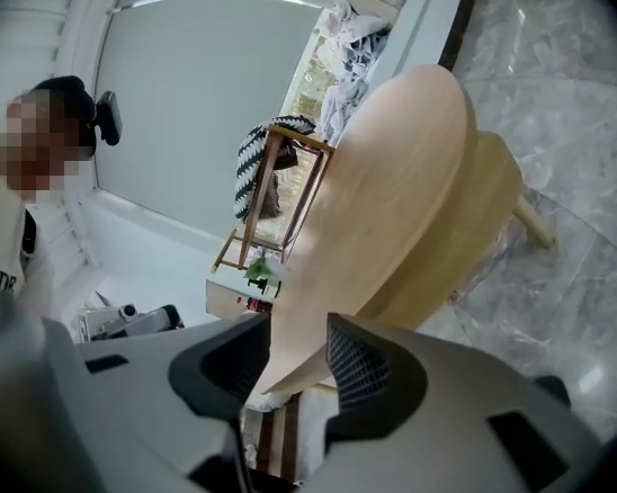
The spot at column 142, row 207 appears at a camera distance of 117.4 cm.
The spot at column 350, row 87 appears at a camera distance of 62.0 cm.
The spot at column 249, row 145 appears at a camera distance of 50.6 cm.
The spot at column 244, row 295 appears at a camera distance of 148.6 cm.
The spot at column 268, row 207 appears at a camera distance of 77.7 cm.
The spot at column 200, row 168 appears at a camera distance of 101.2 cm.
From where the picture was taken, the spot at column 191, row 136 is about 87.3 cm away.
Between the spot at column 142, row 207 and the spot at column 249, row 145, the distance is 152.7 cm.
